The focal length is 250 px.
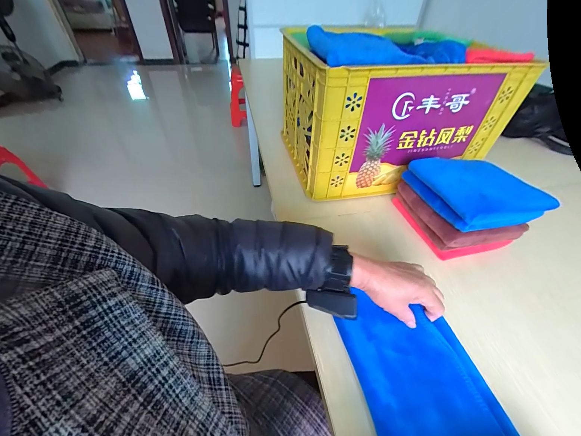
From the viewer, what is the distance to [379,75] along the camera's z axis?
1.454 feet

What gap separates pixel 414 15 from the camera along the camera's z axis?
1.83 m

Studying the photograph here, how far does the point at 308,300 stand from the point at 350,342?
8.2 cm

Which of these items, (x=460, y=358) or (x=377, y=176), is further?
(x=377, y=176)

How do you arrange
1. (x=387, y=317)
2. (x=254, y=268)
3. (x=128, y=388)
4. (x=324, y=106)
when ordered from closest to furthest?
1. (x=128, y=388)
2. (x=254, y=268)
3. (x=387, y=317)
4. (x=324, y=106)

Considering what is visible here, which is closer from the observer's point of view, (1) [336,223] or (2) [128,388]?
(2) [128,388]

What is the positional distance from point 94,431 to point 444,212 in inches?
20.10

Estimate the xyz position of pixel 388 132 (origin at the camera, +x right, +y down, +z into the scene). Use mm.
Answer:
(199, -175, 516)

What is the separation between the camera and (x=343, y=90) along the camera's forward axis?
44.0cm

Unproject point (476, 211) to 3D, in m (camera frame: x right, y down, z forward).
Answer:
(0.295, -0.011, 0.401)

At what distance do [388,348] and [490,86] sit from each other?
1.782 feet

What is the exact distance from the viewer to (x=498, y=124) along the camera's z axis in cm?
58.5

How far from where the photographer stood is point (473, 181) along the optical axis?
1.431 feet

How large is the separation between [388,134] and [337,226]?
8.70 inches

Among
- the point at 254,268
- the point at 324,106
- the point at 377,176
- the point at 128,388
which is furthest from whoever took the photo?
the point at 377,176

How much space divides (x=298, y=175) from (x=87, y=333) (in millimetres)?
615

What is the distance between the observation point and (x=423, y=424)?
11.68 inches

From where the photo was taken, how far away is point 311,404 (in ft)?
1.41

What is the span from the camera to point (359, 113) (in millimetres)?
473

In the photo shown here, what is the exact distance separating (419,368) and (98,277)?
0.39 m

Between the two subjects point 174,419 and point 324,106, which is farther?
point 324,106

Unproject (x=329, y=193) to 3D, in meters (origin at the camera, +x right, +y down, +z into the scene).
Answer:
(0.094, -0.059, 0.610)

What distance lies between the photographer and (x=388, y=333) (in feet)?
1.21
